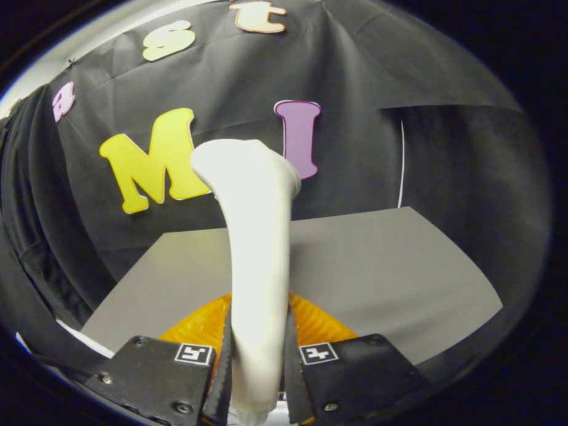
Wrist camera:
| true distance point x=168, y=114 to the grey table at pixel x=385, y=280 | 64 centimetres. |
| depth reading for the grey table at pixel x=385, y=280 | 17 centimetres. |
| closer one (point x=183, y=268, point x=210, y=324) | Point x=210, y=324. |
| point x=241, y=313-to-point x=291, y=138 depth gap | 42 centimetres. |
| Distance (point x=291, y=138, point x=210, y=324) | 54 centimetres. |
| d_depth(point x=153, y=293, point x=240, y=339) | 10 centimetres. |
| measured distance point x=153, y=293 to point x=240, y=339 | 17 centimetres. |
